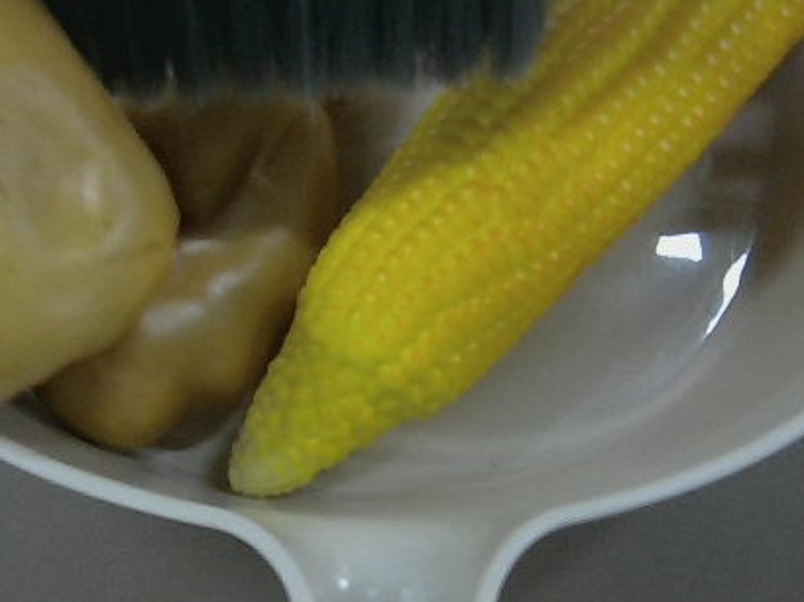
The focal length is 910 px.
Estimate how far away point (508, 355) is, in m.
0.199
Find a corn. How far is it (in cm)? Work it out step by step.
Pixel: (523, 174)
Edge pixels: (426, 115), (590, 263)
Apparent span = sqrt((590 - 426)**2 + (263 - 115)**2) = 221 px
Actual span ~ 4.0 cm
Distance = focal length * actual span / apparent span = 910 * 4.0 / 221 = 16.5 cm
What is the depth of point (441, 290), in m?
0.158
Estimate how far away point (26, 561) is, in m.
0.210
